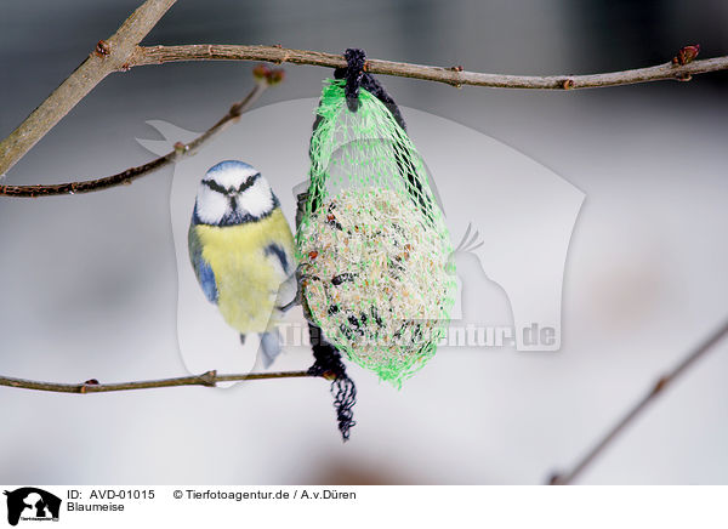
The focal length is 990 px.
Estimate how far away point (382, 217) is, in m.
0.45
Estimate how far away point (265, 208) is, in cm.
47.3
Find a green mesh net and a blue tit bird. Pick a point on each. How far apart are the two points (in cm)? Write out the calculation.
Green mesh net: pixel (374, 240), depth ~ 44.6 cm
Blue tit bird: pixel (244, 252), depth ~ 47.2 cm
Offset across the image ~ 6.2 cm
Depth offset = 47.2 - 44.6 = 2.6 cm
Total distance = sqrt(offset across the image**2 + depth offset**2) = sqrt(6.2**2 + 2.6**2) = 6.7 cm
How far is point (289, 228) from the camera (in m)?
0.48
